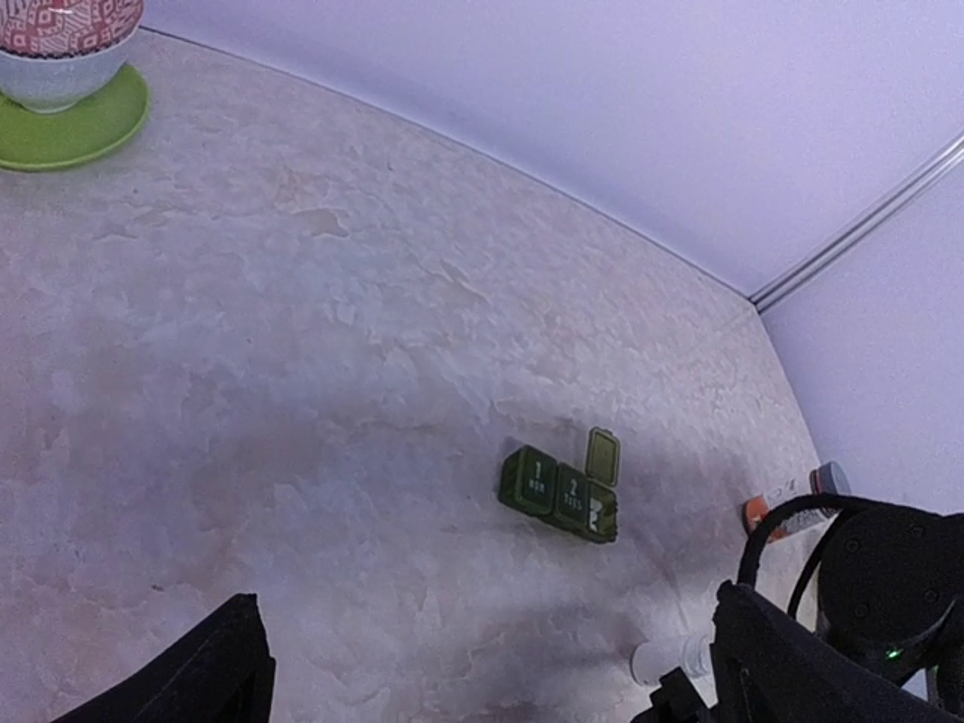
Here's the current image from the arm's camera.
Input: State whether the green saucer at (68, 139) appears left or right of the gripper.
Output: Horizontally, the green saucer is offset from the gripper to the left.
Input: State the gripper-frame displacement from the fingertips to the bottle at (684, 651). In mm, please.
Output: The fingertips will meet the bottle at (684, 651) after a gripper-frame move of 126mm to the right, 203mm down and 114mm forward.
Input: How far ahead, along the approach direction, is the green saucer from the gripper fingers, in mm?
Output: Along the tool axis, the green saucer sits beyond the tool tip by 233mm.
